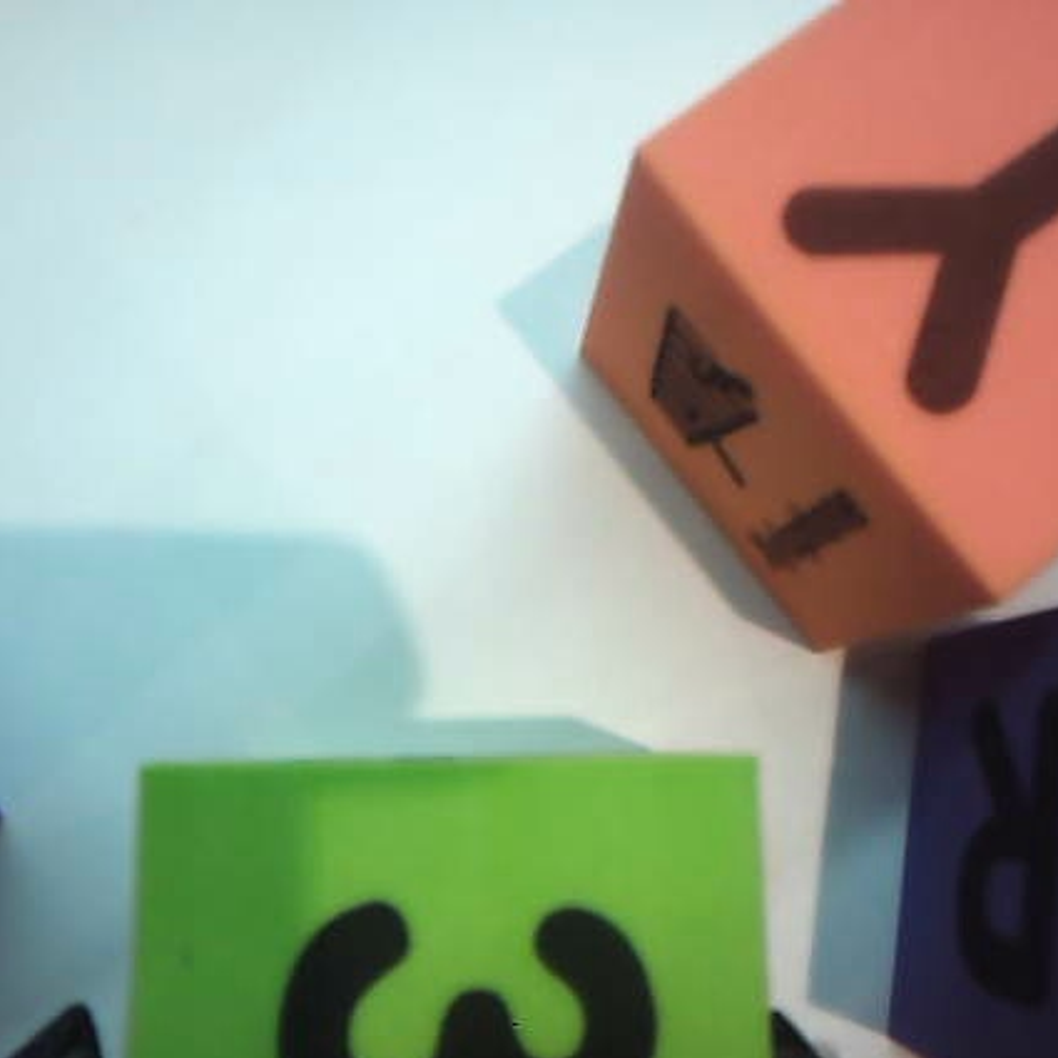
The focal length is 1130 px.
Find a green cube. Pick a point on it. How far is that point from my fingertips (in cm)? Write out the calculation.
Where the fingertips would meet: at (423, 1053), depth ≈ 9.5 cm
Green cube: at (476, 977), depth ≈ 9.0 cm
Forward = object depth - fingertip depth = 9.0 - 9.5 = -0.5 cm
Right of the fingertips ≈ 0.5 cm
Down from the fingertips ≈ -0.8 cm
Straight-line distance = √(forward² + right² + down²) = √((-0.5)² + 0.5² + (-0.8)²) = 1.1 cm
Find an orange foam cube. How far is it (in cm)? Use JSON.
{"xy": [964, 260], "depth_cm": 9.9}
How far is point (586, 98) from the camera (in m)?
0.15
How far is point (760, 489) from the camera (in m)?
0.12
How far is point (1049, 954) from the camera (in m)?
0.10
